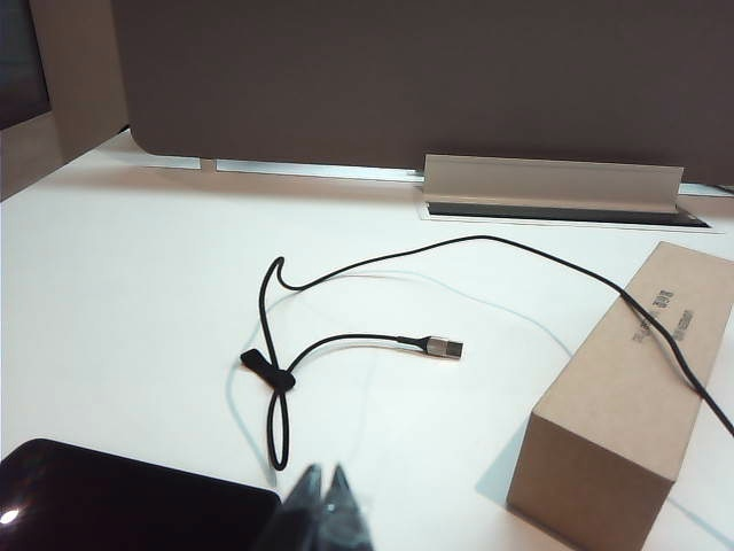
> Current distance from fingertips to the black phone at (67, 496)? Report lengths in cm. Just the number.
23.8
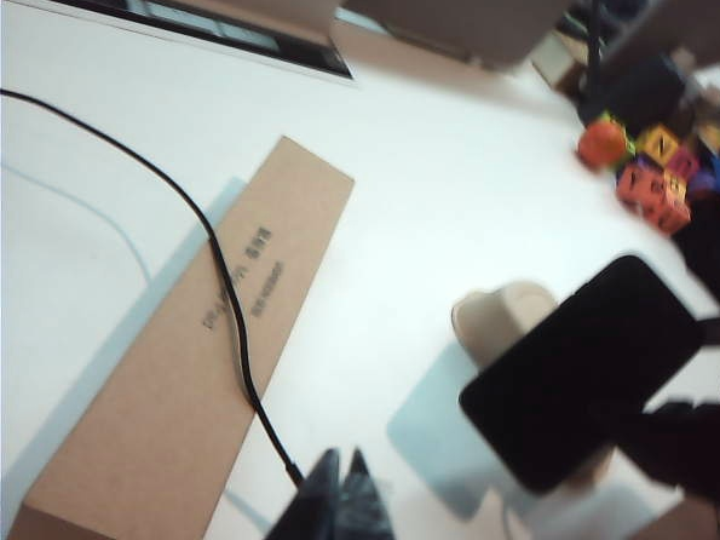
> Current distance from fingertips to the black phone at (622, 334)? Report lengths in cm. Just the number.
30.4
